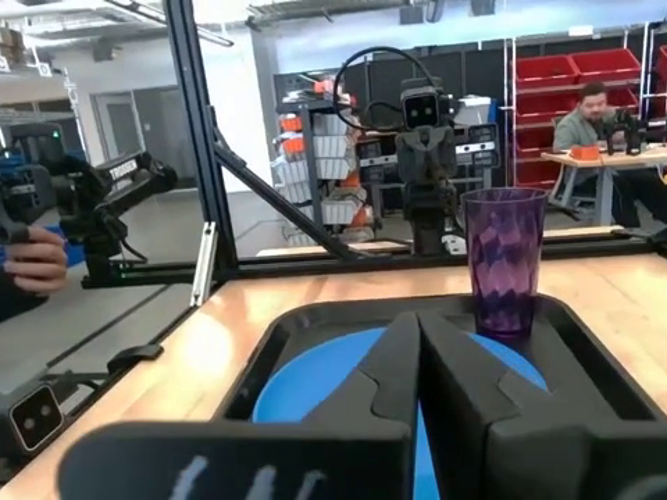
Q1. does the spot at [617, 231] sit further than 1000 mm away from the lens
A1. No.

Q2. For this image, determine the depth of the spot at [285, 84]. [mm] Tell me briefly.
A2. Looking through the camera, the spot at [285, 84] is about 4508 mm away.

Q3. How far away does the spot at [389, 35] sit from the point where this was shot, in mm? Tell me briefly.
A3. Along the camera's viewing axis, the spot at [389, 35] is 4290 mm out.

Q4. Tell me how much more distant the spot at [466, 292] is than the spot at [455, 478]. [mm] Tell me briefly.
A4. In this image, the spot at [466, 292] is behind the spot at [455, 478] by roughly 531 mm.

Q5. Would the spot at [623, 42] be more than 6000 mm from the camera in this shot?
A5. No.

